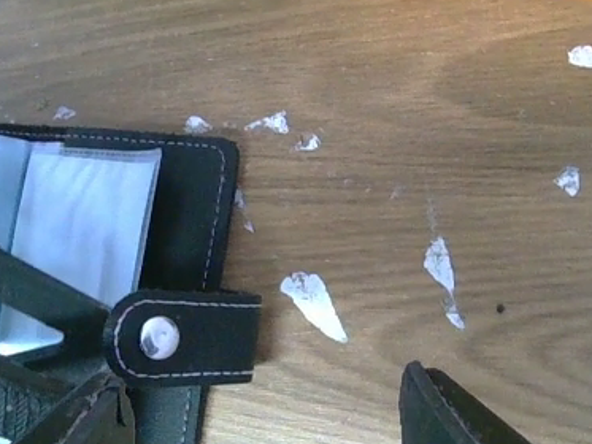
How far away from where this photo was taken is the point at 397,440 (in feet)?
0.51

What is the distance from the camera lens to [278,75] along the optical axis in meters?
0.18

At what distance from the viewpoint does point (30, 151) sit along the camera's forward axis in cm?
19.4

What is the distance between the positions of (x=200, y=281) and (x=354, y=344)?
0.147 feet

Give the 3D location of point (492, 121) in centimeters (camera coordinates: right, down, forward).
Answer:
(5.0, -2.6, 15.8)

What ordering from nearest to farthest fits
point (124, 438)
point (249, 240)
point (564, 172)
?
point (124, 438) < point (564, 172) < point (249, 240)

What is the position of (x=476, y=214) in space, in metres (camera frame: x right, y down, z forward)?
(0.045, -0.002, 0.157)

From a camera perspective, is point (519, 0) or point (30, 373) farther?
point (519, 0)

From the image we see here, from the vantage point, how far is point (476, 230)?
15.6 cm

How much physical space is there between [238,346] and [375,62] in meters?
0.08

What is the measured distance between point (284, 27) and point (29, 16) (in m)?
0.10

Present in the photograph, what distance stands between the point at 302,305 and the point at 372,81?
63mm

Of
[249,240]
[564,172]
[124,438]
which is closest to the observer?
[124,438]

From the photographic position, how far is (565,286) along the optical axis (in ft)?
0.49

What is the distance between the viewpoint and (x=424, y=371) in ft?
0.31

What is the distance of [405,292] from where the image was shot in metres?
0.16

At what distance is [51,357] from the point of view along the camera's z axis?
149 millimetres

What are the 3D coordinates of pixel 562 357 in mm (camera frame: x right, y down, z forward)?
(61, 31, 147)

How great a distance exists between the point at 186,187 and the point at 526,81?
0.312ft

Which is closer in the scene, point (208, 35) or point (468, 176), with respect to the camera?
point (468, 176)

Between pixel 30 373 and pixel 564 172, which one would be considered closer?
pixel 30 373

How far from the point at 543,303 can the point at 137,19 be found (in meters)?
0.14

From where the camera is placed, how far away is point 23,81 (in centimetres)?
20.6
